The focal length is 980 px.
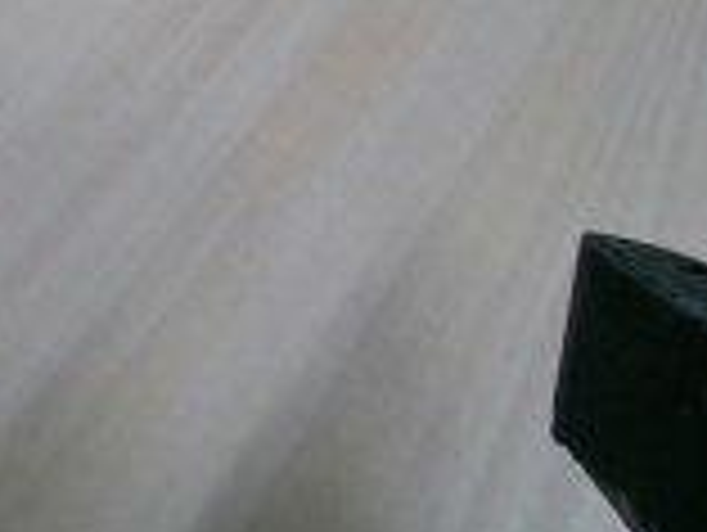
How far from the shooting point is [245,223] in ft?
0.481

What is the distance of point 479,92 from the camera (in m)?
0.168

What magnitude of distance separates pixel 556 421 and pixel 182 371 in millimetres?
52

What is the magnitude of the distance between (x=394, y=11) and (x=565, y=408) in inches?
3.50

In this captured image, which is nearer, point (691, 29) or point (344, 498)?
point (344, 498)

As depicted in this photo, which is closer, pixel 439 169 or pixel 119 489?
pixel 119 489

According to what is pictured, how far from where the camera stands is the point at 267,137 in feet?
0.505

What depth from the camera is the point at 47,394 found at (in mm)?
128

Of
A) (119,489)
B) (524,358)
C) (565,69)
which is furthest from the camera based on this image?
(565,69)

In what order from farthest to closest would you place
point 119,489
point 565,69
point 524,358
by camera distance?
point 565,69
point 524,358
point 119,489

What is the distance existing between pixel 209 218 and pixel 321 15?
4.4 centimetres

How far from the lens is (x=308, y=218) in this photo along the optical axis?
0.492ft

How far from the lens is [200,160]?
0.149 meters

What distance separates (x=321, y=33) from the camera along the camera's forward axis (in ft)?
0.541

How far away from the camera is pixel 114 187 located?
14.3 cm

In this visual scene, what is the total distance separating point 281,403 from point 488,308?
35 mm

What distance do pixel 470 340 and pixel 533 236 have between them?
0.84 inches

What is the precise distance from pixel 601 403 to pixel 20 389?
73mm

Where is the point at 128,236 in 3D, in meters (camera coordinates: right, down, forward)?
(-0.033, -0.004, 0.140)

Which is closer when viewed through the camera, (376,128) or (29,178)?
(29,178)

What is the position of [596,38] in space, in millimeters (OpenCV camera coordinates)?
(41, -40, 180)

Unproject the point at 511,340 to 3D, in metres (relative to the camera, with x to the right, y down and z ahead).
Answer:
(0.022, 0.011, 0.151)

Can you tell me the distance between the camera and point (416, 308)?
149 millimetres
